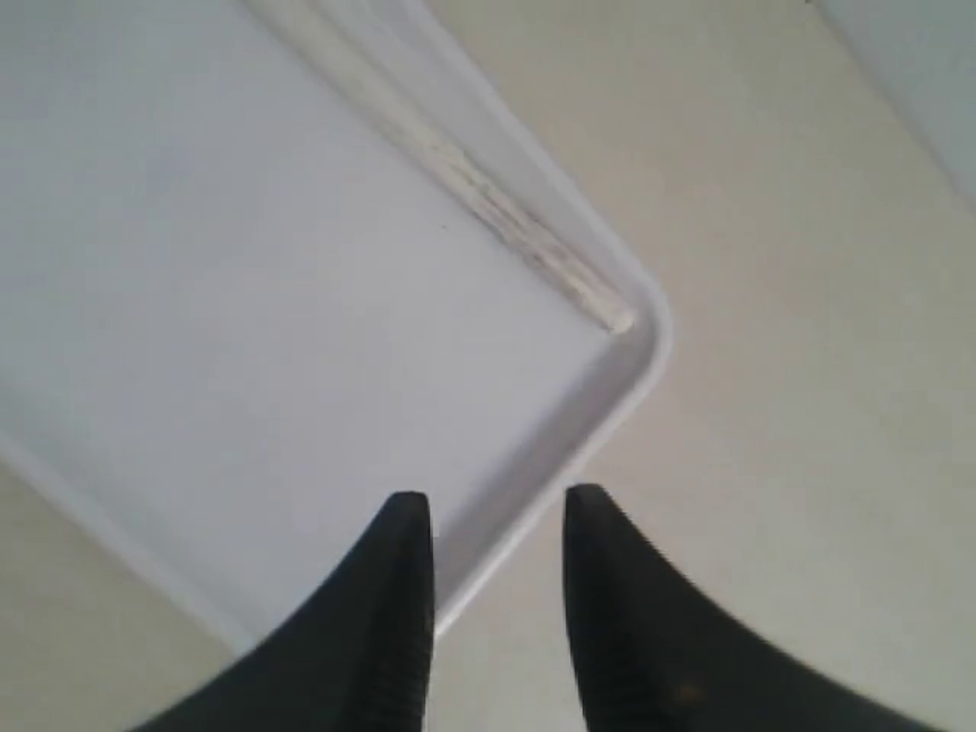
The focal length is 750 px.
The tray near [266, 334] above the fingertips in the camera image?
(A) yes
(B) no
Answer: A
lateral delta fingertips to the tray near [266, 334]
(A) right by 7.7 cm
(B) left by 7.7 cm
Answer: B
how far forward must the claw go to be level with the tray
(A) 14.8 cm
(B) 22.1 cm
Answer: A
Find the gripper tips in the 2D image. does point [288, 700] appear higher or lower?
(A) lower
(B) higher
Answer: A
